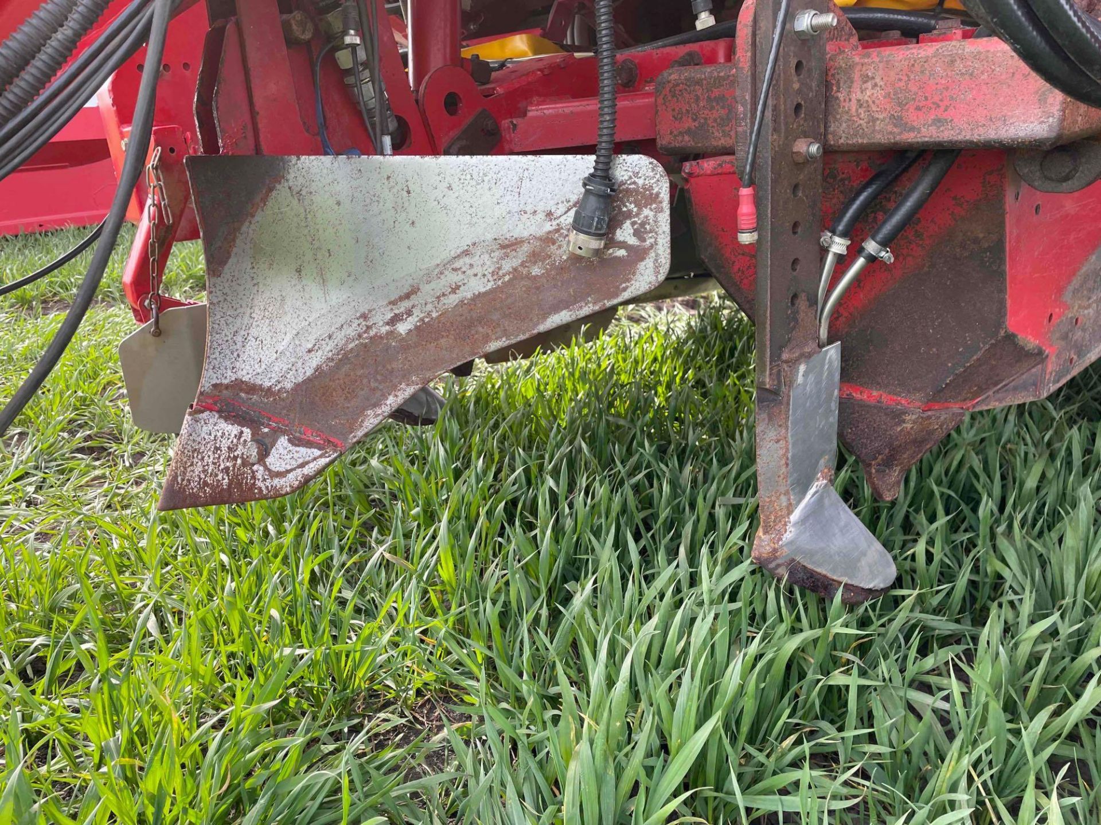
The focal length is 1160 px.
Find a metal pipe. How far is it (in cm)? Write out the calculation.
Position in the image: (838, 297)
Edge pixels: (818, 344), (861, 255)
Apparent size = sqrt((861 - 818)^2 + (344 - 255)^2) = 99 px
True size: about 10.0 cm
Depth = focal length * true size / apparent size = 1160 * 10.0 / 99 = 117.2 cm
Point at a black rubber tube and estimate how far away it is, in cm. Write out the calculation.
Position in the image: (913, 199)
Edge pixels: (866, 259), (953, 149)
Apparent size = sqrt((953 - 866)^2 + (259 - 149)^2) = 140 px
True size: about 14.2 cm
Depth = focal length * true size / apparent size = 1160 * 14.2 / 140 = 117.7 cm
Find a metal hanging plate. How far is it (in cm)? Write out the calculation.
Position in the image: (164, 368)
Edge pixels: (147, 429), (182, 307)
Apparent size = sqrt((182 - 147)^2 + (429 - 307)^2) = 127 px
True size: about 16.2 cm
Depth = focal length * true size / apparent size = 1160 * 16.2 / 127 = 148.0 cm
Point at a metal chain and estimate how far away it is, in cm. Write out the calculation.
Position in the image: (154, 223)
Edge pixels: (154, 336), (156, 146)
Apparent size = sqrt((156 - 154)^2 + (336 - 146)^2) = 190 px
True size: about 22.2 cm
Depth = focal length * true size / apparent size = 1160 * 22.2 / 190 = 135.5 cm
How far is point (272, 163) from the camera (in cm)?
130.8
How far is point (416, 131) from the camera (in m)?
1.45
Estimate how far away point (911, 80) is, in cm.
110.2
